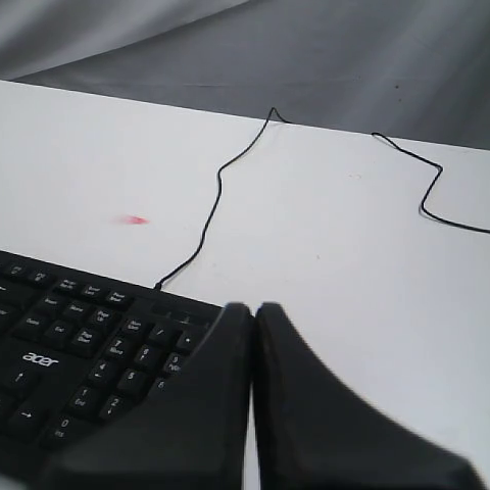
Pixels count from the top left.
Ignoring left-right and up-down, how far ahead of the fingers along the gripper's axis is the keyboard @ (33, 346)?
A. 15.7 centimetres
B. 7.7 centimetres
A. 15.7 centimetres
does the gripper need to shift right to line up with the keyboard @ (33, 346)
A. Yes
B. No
B. No
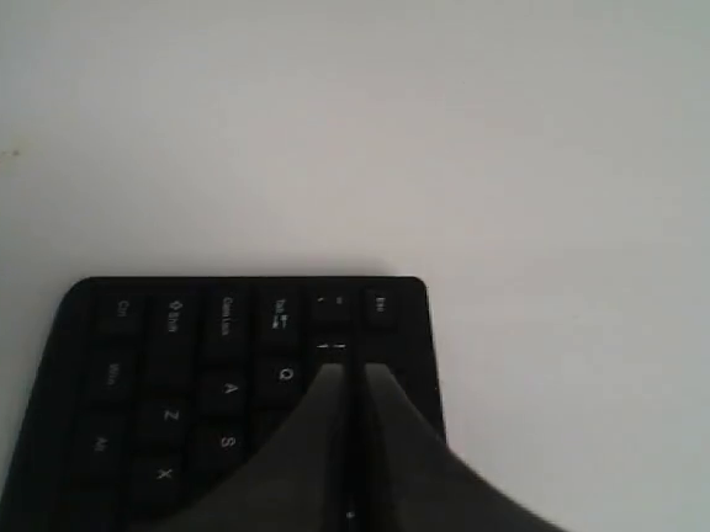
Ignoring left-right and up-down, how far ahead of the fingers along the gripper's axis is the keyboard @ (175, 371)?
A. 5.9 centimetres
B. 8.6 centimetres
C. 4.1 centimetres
B. 8.6 centimetres
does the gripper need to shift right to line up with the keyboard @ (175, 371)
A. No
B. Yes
A. No
